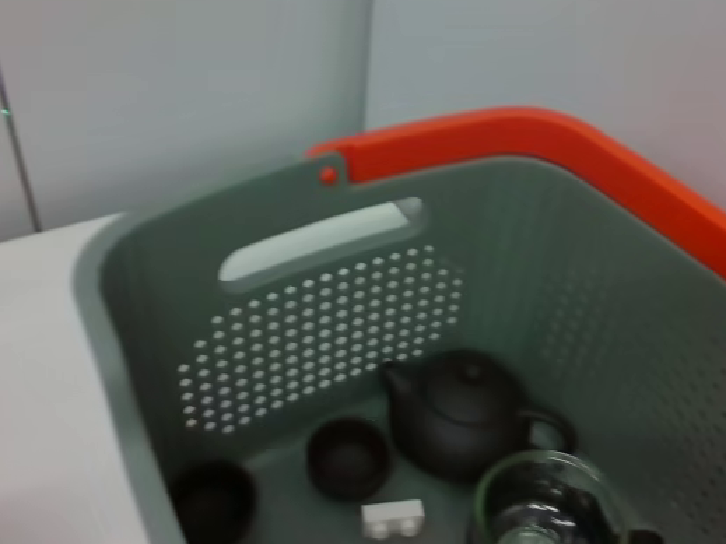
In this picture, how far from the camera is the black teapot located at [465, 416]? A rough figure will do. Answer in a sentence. The black teapot located at [465, 416] is at a depth of 0.46 meters.
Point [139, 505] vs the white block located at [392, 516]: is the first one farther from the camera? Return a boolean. False
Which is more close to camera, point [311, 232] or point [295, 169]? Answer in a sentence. Looking at point [311, 232] and point [295, 169], the camera sits closer to point [295, 169].
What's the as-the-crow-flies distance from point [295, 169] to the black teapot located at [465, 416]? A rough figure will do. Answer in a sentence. A straight line from point [295, 169] to the black teapot located at [465, 416] would be 0.17 meters long.
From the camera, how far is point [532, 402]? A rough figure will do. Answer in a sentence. The picture puts point [532, 402] at a depth of 0.49 meters.
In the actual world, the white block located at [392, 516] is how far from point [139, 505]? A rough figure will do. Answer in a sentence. The white block located at [392, 516] and point [139, 505] are 0.19 meters apart.
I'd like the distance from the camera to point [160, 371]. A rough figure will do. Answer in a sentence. The distance from the camera to point [160, 371] is 0.40 meters.
